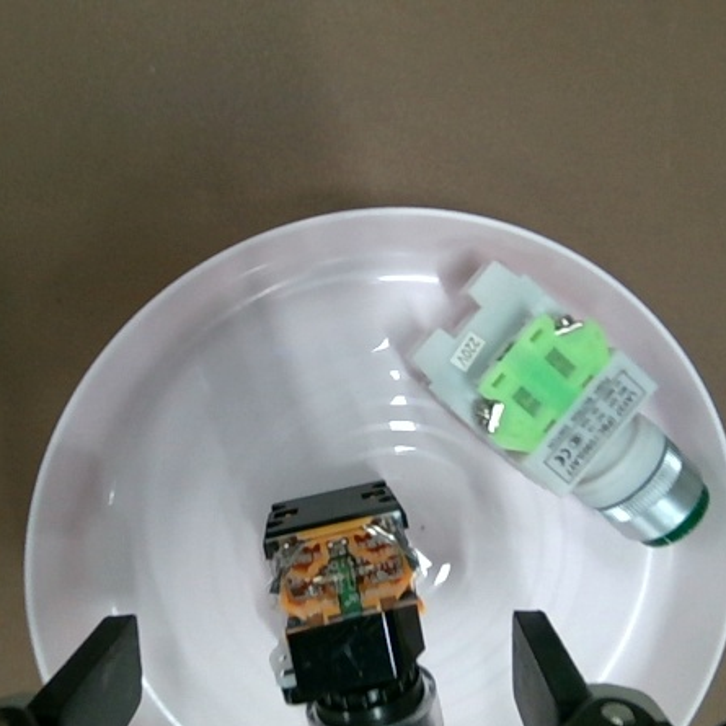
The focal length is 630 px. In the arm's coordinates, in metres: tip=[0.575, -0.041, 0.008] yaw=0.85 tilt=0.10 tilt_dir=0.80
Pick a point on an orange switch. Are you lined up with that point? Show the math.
Orange switch: pixel (340, 609)
Where the gripper would land: (326, 623)
Error right in the image: about 0.003 m
Error up in the image: about 0.010 m
Image right, in the arm's axes = (cos(yaw), sin(yaw)) = (cos(0.85), sin(0.85)) = (0.660, 0.751)
Image up, in the arm's axes = (-sin(yaw), cos(yaw)) = (-0.751, 0.660)
Move = error right * image right + error up * image up = 0.003 * (0.660, 0.751) + 0.010 * (-0.751, 0.660) = (-0.006, 0.009) m
Target = tip + move = (0.575, -0.041) + (-0.006, 0.009) = (0.569, -0.032) m
Distance to move = sqrt((-0.006)^2 + 0.009^2) = 0.011 m
Lined up (within 0.02 m)? 0.011 < 0.02, so yes
